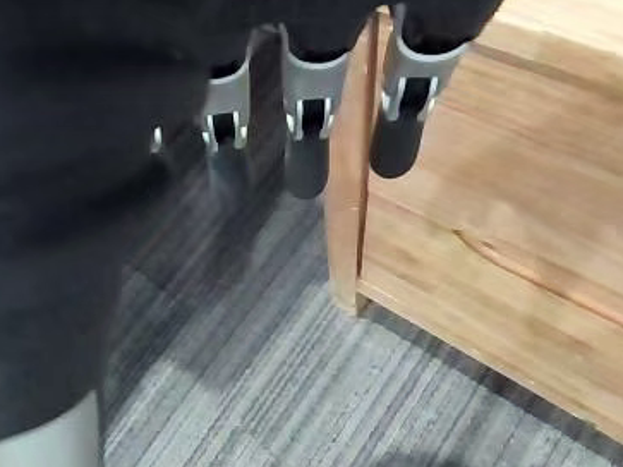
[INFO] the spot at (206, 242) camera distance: 27.0 inches.
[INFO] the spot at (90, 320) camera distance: 2.7 inches.
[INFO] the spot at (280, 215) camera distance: 27.9 inches.
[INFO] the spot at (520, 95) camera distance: 9.9 inches.
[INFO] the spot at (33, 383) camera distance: 2.5 inches.
